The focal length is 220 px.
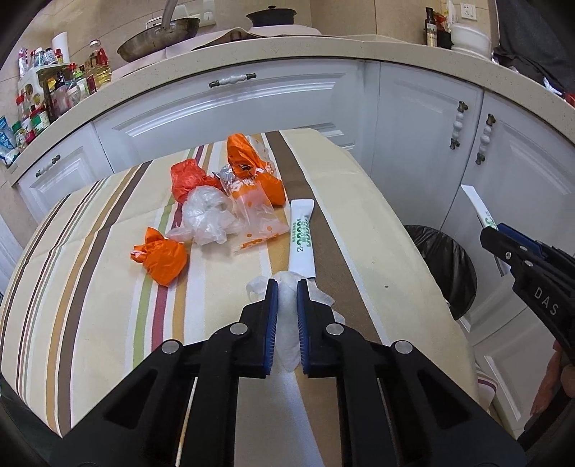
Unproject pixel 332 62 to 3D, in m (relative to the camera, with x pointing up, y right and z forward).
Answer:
(0.494, 0.127, 0.499)

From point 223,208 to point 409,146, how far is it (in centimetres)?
57.3

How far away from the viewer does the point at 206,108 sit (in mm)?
481

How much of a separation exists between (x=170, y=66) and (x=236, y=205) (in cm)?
45.8

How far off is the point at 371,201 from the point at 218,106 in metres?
0.474

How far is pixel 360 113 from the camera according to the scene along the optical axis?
25.65 inches

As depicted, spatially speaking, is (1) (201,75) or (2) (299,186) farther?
(1) (201,75)

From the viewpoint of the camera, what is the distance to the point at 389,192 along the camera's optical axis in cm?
70.8

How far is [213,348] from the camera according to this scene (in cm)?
6.6

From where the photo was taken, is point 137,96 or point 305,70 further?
point 305,70

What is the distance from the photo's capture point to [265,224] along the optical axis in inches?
7.79

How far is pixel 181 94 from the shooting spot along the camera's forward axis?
1.392 feet

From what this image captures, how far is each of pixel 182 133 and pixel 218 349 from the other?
0.584 m

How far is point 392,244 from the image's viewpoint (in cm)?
19.1

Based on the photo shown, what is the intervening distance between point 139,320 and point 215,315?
7.6 centimetres

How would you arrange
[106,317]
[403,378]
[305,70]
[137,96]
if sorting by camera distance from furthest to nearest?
[305,70] → [137,96] → [106,317] → [403,378]

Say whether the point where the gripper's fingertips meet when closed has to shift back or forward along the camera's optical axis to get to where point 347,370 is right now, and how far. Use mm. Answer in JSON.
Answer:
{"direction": "back", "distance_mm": 73}

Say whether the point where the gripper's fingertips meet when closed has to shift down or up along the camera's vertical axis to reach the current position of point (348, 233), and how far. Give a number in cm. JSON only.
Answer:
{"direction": "up", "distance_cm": 3.4}

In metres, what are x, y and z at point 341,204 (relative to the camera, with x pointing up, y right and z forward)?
(0.031, 0.058, 0.237)

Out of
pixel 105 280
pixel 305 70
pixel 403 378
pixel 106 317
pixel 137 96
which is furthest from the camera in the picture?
pixel 305 70

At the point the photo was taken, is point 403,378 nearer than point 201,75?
Yes

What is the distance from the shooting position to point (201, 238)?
0.579 ft

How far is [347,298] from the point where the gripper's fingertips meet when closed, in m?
0.055

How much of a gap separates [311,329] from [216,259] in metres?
0.137

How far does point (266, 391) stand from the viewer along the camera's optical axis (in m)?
0.114

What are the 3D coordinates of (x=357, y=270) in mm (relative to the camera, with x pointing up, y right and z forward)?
(-31, 57, 175)

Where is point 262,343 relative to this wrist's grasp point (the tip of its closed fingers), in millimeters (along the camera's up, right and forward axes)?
(-6, -9, -57)
